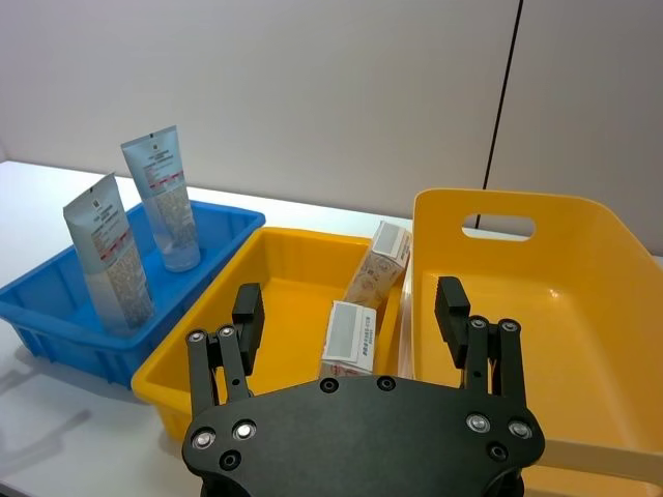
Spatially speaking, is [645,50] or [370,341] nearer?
[370,341]

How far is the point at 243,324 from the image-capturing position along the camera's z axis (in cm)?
16.3

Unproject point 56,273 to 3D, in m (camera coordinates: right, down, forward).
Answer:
(-0.287, 0.028, 0.419)

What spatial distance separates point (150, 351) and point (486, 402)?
30.1 cm

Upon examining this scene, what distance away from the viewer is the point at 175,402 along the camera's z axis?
274 mm

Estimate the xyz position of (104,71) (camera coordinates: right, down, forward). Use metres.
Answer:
(-0.360, -0.275, 0.634)

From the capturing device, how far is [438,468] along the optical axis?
10.1cm

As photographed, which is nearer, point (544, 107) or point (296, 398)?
point (296, 398)

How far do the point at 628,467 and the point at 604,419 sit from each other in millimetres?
142

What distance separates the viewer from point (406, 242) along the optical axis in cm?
37.5

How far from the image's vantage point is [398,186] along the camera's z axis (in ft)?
1.898

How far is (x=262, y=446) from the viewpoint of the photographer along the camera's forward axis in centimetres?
10.9

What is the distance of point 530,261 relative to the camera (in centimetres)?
43.7

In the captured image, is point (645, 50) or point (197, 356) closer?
point (197, 356)

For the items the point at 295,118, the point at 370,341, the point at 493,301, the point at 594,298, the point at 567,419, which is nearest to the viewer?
the point at 370,341

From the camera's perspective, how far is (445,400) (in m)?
0.117

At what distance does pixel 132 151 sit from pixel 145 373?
0.222 metres

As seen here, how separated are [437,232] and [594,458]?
0.896ft

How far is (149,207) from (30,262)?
0.748 feet

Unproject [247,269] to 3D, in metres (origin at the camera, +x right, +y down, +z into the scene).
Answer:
(-0.090, 0.024, 0.427)

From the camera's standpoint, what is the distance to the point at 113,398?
14.05 inches

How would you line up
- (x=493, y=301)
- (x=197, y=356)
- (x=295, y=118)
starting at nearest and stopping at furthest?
1. (x=197, y=356)
2. (x=493, y=301)
3. (x=295, y=118)

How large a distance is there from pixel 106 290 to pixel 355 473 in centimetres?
31.5
